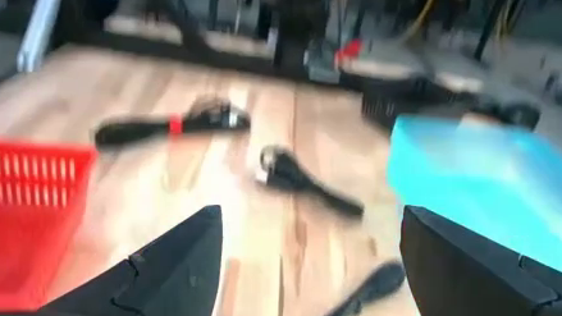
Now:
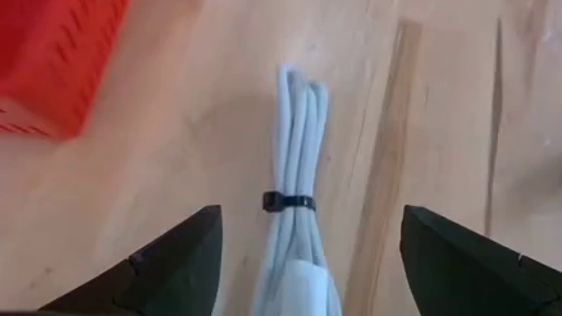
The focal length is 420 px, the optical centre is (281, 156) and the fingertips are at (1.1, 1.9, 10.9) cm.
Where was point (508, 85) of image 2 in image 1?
[287, 290]
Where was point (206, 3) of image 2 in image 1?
[111, 257]
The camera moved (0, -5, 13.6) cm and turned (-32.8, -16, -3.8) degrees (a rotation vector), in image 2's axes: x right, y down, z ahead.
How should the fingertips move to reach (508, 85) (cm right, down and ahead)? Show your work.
In image 1: (287, 290)
Lens distortion: small
Corrected for the turn = (287, 290) rotated by (32.8, 16, 3.8) degrees = (409, 46)
Shift in x = 409 - 508 = -99 px
Pixels from centre = 409 - 281 = 128 px
Depth = (focal length * move right - pixels from centre * move ahead) / shift = (420 * 0 - 128 * 13.6) / (-99) = (0 - 1740.8) / (-99) = -1740.8 / (-99) = 17.6 cm
Right of the camera: about 9.7 cm
Down from the camera: about -3.0 cm
Offset = (right, down, depth) - fingertips = (9.7, -3.0, 17.6) - (1.1, 1.9, 10.9) = (8.6, -4.9, 6.7) cm
Between the fingers? no
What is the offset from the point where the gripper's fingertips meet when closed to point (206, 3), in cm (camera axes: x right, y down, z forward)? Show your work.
In image 1: (111, 257)
Lens distortion: small
Corrected for the turn = (111, 257) rotated by (32.8, 16, 3.8) degrees = (238, 2)
Shift in x = 238 - 206 = 32 px
Pixels from centre = 238 - 281 = -43 px
Depth = (focal length * move right - pixels from centre * move ahead) / shift = (420 * 0 - (-43) * 13.6) / 32 = (0 - (-584.8)) / 32 = 584.8 / 32 = 18.3 cm
Right of the camera = (x - centre x) * depth / focal length = (206 - 281) * 18.3 / 420 = -3.3 cm
Down from the camera = (y - centre y) * depth / focal length = (3 - 156) * 18.3 / 420 = -6.7 cm
Offset = (right, down, depth) - fingertips = (-3.3, -6.7, 18.3) - (1.1, 1.9, 10.9) = (-4.4, -8.6, 7.4) cm
Between the fingers? no
